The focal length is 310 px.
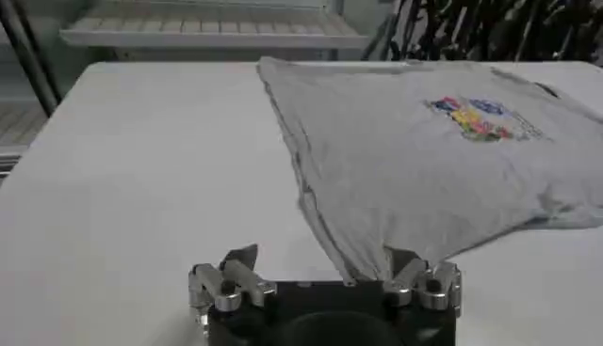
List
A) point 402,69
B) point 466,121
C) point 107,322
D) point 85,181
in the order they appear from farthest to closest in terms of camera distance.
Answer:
1. point 402,69
2. point 466,121
3. point 85,181
4. point 107,322

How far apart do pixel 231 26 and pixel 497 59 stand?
4.004ft

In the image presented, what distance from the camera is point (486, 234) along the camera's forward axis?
0.30 metres

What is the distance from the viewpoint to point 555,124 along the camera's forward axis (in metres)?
0.52

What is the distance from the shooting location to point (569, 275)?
28.0cm

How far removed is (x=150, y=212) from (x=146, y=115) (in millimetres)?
194

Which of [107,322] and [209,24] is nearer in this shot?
[107,322]

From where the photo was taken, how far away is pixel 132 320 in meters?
0.22

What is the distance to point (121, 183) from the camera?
1.048 ft

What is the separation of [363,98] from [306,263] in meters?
0.35

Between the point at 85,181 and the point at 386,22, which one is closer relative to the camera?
the point at 85,181

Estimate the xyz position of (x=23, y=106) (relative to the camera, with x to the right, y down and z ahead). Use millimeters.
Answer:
(-1110, -280, 1227)

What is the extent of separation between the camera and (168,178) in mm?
333

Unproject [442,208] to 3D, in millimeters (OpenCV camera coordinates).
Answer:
(149, 33, 331)

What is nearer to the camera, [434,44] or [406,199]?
[406,199]

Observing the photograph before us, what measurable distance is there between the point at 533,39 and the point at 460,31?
34.5 cm

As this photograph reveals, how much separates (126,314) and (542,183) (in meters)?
0.46

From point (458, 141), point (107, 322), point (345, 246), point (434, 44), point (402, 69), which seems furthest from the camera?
point (434, 44)

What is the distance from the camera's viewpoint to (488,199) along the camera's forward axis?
0.35m

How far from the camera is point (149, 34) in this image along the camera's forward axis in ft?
2.94

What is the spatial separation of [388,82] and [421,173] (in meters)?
0.28

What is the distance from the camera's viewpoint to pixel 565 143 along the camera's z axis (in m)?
0.47

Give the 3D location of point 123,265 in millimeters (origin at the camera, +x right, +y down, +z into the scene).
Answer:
(-143, 71, 248)
